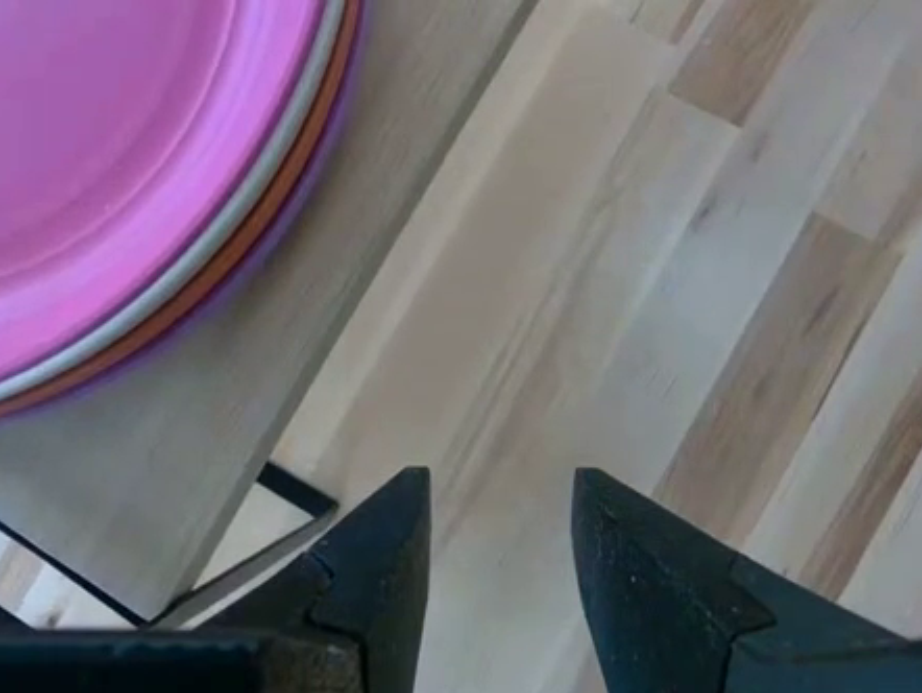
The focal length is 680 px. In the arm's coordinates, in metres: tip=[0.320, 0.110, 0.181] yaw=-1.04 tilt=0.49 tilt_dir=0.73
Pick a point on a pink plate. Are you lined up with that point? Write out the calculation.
Pink plate: pixel (19, 136)
Going straight down, the gripper lands at: (519, 484)
Gap right in the picture ≈ -0.101 m
Gap up in the picture ≈ 0.074 m
Picture right, in the arm's axes = (cos(yaw), sin(yaw)) = (cos(-1.04), sin(-1.04)) = (0.506, -0.862)
Picture up, in the arm's axes = (-sin(yaw), cos(yaw)) = (0.862, 0.506)
Move = gap right × picture right + gap up × picture up = -0.101 × (0.506, -0.862) + 0.074 × (0.862, 0.506) = (0.013, 0.125) m
Target = tip + move = (0.320, 0.110) + (0.013, 0.125) = (0.333, 0.235) m
Length of the move = √(0.013² + 0.125²) = 0.126 m
Lined up (within 0.02 m)? 0.126 ≥ 0.02, so no
